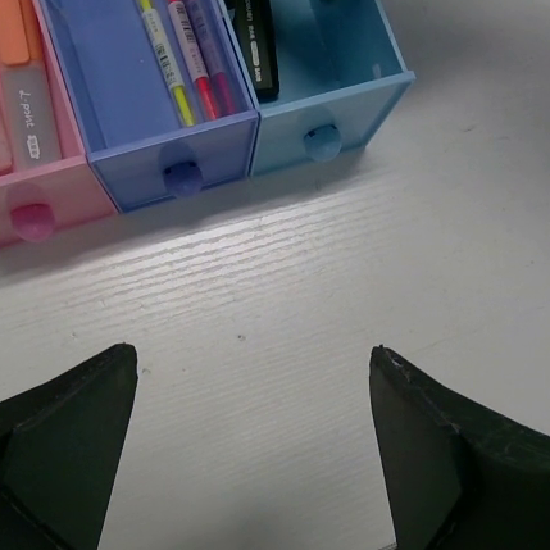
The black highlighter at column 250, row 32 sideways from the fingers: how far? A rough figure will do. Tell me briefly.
Just about 6 millimetres left.
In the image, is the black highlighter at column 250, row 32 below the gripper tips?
No.
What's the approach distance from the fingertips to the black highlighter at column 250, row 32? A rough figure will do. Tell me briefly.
213 millimetres from the fingertips.
